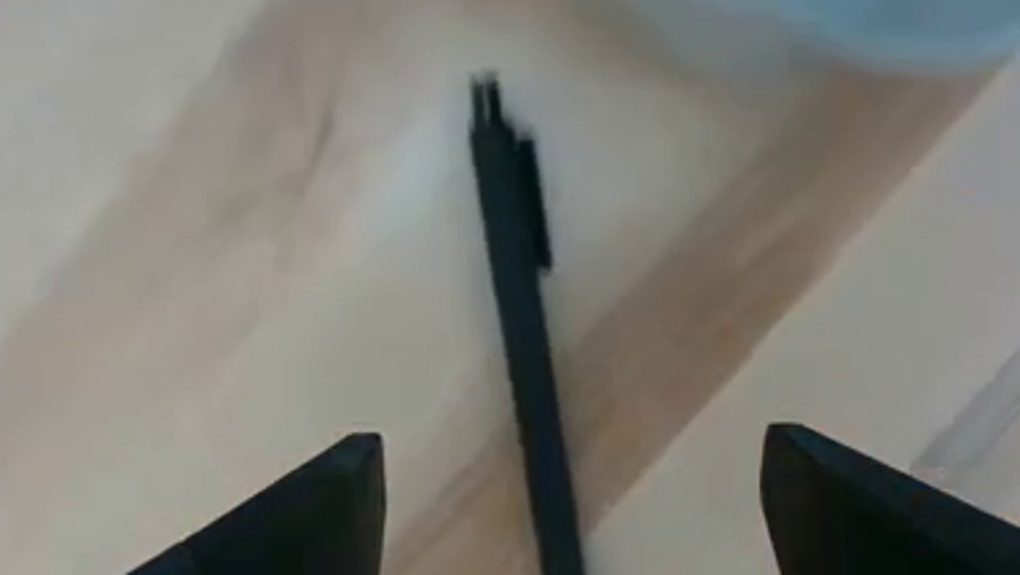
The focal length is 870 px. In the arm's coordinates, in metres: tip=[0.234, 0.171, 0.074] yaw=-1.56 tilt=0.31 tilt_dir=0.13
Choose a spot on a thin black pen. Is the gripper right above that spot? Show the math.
Thin black pen: at (530, 361)
Going straight down, the gripper lands at: (550, 390)
Gap right in the image ≈ -0.005 m
Gap up in the image ≈ 0.006 m
Image right, in the arm's axes = (cos(yaw), sin(yaw)) = (cos(-1.56), sin(-1.56)) = (0.011, -1.000)
Image up, in the arm's axes = (-sin(yaw), cos(yaw)) = (1.000, 0.011)
Move = gap right · image right + gap up · image up = -0.005 · (0.011, -1.000) + 0.006 · (1.000, 0.011) = (0.006, 0.005) m
Goal = tip + move = (0.234, 0.171) + (0.006, 0.005) = (0.240, 0.176) m
Length of the move = √(0.006² + 0.005²) = 0.008 m
Lined up (within 0.02 m)? 0.008 < 0.02, so yes
